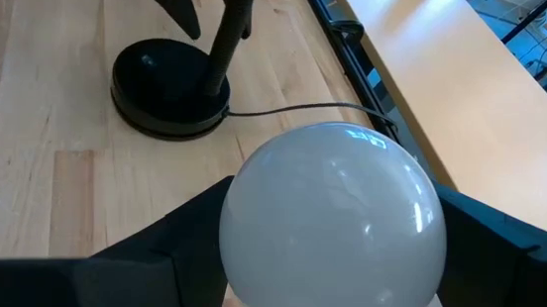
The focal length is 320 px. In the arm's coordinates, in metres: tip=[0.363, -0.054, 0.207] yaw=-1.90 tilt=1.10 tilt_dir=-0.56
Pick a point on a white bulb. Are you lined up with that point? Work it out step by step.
White bulb: at (332, 232)
Going straight down, the gripper lands at: (326, 187)
Error right in the picture ~ -0.014 m
Error up in the picture ~ -0.027 m
Picture right, in the arm's axes = (cos(yaw), sin(yaw)) = (cos(-1.90), sin(-1.90)) = (-0.323, -0.946)
Picture up, in the arm's axes = (-sin(yaw), cos(yaw)) = (0.946, -0.323)
Move = error right * picture right + error up * picture up = -0.014 * (-0.323, -0.946) + (-0.027) * (0.946, -0.323) = (-0.021, 0.022) m
Goal = tip + move = (0.363, -0.054) + (-0.021, 0.022) = (0.342, -0.032) m
Distance to move = sqrt((-0.021)**2 + 0.022**2) = 0.030 m
Lined up (within 0.02 m)? 0.030 >= 0.02, so no
